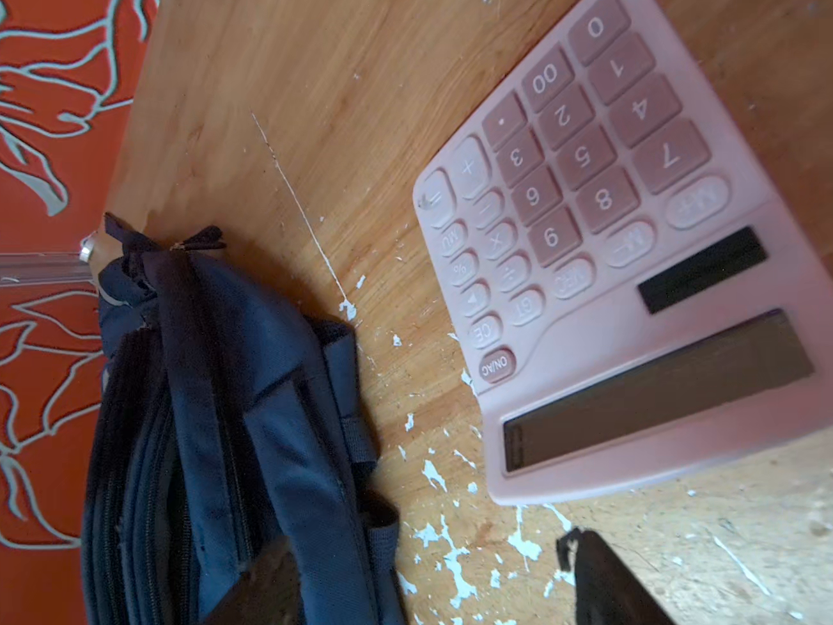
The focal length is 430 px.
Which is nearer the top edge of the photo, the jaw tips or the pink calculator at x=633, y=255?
The pink calculator at x=633, y=255 is closer to the top edge than the jaw tips.
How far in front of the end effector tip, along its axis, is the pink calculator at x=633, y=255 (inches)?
About 2.7 inches, forward only.
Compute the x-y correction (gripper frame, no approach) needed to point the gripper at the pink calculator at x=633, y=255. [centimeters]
Move 6.5 centimeters to the right and 3.9 centimeters up.
